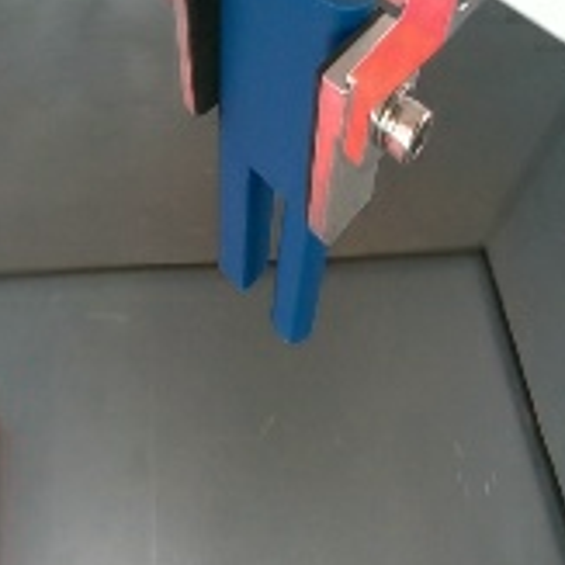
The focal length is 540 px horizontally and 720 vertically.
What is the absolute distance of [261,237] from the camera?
184 millimetres

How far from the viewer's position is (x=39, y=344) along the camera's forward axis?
0.355 metres

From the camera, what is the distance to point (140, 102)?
35.4 centimetres

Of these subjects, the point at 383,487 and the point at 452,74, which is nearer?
the point at 383,487

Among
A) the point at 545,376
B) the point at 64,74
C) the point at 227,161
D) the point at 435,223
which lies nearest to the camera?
the point at 227,161

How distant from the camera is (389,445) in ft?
1.167

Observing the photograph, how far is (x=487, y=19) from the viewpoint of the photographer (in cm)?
37.9

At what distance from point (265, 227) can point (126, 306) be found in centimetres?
22.1

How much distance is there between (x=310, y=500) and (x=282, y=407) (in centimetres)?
4.7

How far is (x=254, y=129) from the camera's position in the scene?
0.145 m

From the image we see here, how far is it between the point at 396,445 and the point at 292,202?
0.782 feet

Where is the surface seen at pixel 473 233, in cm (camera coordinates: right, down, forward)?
(14.3, -2.8, 41.4)

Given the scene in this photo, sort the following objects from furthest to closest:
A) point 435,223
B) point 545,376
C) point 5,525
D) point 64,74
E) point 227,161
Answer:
1. point 435,223
2. point 545,376
3. point 64,74
4. point 5,525
5. point 227,161

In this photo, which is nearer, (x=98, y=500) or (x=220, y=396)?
(x=98, y=500)

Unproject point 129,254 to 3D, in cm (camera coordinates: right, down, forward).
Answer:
(-10.8, -1.5, 37.6)

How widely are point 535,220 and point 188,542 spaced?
290mm

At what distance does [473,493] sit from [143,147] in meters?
0.271

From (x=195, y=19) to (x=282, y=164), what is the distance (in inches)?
1.40

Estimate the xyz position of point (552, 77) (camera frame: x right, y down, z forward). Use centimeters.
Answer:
(19.5, -11.1, 39.6)

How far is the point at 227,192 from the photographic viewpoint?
0.171 m

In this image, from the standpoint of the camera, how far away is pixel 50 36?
0.336 meters

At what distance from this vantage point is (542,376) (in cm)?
36.9

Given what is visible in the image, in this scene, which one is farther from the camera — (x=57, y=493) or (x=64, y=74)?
(x=64, y=74)
